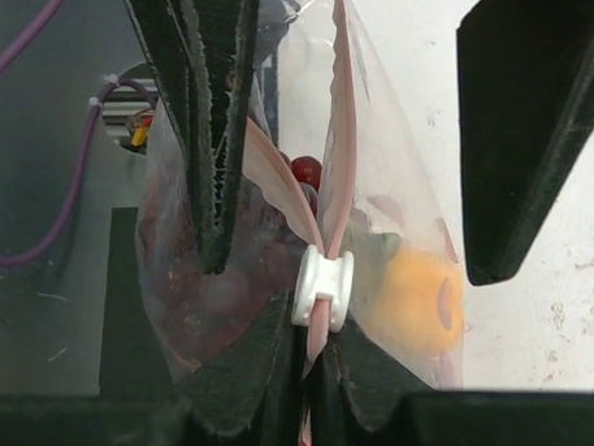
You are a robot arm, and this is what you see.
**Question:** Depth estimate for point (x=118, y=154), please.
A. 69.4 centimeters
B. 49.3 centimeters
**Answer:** B

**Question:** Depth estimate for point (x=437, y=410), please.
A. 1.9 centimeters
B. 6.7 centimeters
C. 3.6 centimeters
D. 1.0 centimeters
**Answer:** C

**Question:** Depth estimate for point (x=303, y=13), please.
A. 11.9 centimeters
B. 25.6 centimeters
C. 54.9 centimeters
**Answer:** C

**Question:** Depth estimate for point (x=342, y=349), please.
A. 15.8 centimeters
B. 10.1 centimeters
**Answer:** B

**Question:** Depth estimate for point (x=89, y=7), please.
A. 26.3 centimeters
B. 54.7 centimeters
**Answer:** B

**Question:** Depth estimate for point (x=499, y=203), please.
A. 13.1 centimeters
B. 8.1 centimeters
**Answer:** A

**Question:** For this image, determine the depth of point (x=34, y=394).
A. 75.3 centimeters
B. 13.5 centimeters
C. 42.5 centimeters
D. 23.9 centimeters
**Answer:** C

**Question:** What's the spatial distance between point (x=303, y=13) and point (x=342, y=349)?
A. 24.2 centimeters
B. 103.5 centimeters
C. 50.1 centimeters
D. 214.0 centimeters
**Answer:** C

